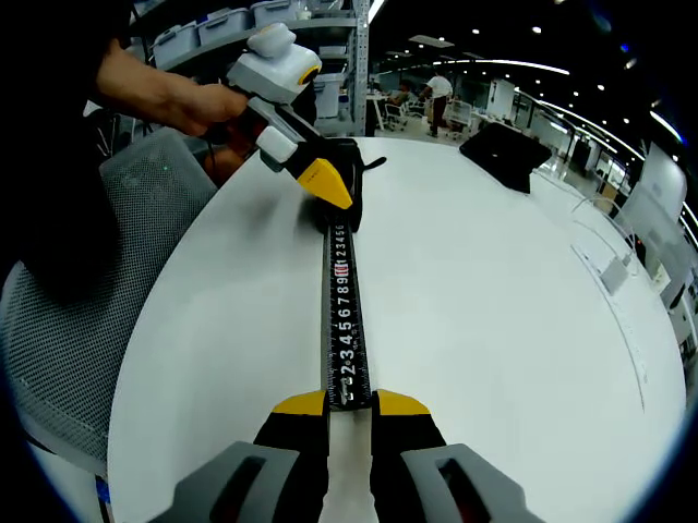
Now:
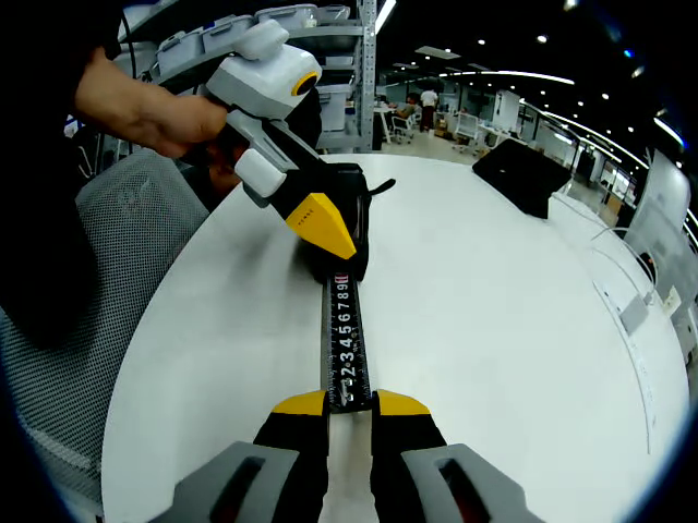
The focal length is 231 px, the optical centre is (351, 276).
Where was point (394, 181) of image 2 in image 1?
[385, 159]
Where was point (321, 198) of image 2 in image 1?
[325, 162]
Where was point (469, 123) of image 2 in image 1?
[463, 110]
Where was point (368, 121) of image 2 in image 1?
[361, 107]
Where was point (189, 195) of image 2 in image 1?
[199, 173]
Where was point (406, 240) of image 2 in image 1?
[395, 203]
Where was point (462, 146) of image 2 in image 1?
[456, 133]
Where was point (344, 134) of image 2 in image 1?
[337, 120]
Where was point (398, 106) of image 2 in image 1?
[391, 93]
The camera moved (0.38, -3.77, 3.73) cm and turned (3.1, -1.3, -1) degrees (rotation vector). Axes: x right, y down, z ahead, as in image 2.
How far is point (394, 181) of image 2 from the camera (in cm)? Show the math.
Match in image 1: (385, 159)
Lens distortion: too large to triangulate
Depth by eye ≈ 36.2 cm
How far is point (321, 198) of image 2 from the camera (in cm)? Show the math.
Match in image 1: (325, 162)
Lens distortion: too large to triangulate
Depth by eye ≈ 14.5 cm
